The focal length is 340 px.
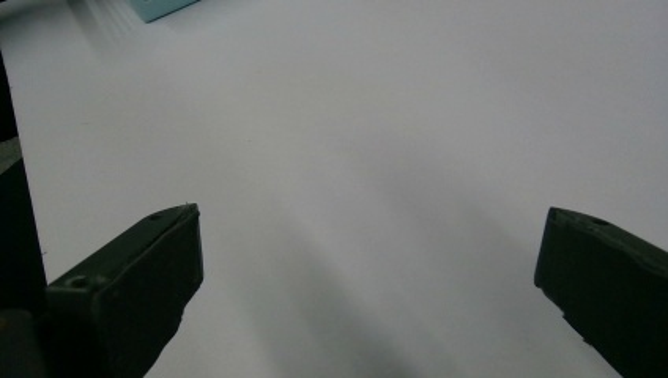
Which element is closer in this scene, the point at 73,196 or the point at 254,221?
the point at 254,221

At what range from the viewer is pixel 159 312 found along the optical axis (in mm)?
72

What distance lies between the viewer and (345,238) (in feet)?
0.557

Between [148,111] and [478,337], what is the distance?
257 mm

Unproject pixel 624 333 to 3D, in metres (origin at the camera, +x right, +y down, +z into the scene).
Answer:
(0.058, 0.029, 0.068)

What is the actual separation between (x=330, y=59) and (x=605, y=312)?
233mm

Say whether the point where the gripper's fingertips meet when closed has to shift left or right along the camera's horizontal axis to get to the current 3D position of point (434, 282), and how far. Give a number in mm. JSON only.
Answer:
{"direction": "right", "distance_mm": 35}

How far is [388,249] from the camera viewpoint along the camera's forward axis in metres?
0.163

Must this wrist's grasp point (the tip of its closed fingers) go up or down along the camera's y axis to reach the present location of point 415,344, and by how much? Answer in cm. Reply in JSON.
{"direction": "down", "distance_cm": 5.6}

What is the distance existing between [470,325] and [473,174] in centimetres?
7.9

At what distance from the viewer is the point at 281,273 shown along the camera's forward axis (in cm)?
16.4

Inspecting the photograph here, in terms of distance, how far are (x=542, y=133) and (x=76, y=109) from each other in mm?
332

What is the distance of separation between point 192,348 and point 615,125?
0.799 feet

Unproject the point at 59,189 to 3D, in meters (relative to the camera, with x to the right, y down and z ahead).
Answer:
(-0.178, 0.001, 0.220)

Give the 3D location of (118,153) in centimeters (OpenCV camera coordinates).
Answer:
(-14.6, -2.4, 23.2)

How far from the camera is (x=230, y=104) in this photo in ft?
0.803

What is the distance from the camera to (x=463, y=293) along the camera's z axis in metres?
0.146

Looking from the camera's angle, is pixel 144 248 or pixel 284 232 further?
pixel 284 232

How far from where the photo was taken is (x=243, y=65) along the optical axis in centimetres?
27.1

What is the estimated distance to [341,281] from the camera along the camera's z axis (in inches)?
6.21

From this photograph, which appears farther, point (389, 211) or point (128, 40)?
point (128, 40)

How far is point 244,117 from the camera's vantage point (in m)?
0.234

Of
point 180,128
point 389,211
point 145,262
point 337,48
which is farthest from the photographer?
point 337,48

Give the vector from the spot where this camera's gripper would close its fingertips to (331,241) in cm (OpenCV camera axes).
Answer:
(-1.0, 2.0, 5.8)

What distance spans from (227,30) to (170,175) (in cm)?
16.4

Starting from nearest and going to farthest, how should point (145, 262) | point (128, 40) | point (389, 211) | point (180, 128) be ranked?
1. point (145, 262)
2. point (389, 211)
3. point (180, 128)
4. point (128, 40)

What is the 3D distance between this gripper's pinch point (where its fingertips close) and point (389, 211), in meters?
0.066
